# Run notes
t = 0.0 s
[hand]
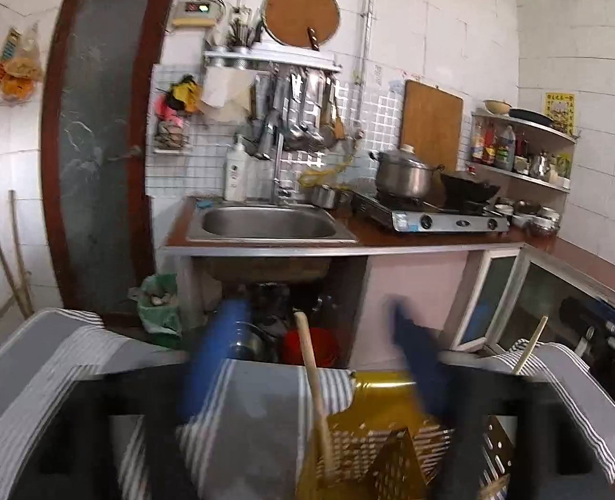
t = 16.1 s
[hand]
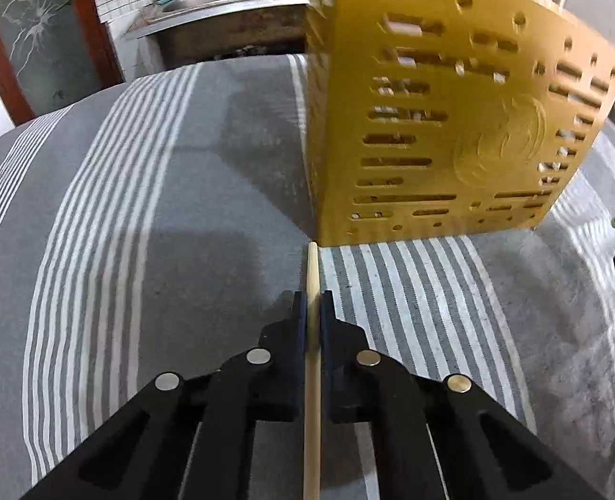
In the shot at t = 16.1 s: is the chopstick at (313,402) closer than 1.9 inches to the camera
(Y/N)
N
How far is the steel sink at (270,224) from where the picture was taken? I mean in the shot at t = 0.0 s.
about 42.4 inches
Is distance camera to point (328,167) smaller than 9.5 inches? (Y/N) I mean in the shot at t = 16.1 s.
Y
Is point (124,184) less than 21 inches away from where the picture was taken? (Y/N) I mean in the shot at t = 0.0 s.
N
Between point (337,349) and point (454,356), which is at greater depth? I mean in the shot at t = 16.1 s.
point (454,356)
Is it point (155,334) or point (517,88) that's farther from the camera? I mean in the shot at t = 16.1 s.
point (155,334)
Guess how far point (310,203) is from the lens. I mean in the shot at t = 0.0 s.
about 51.0 inches
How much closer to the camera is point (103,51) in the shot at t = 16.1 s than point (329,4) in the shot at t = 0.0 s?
8.9 inches
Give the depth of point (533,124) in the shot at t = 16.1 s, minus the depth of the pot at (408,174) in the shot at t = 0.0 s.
-37.5 inches
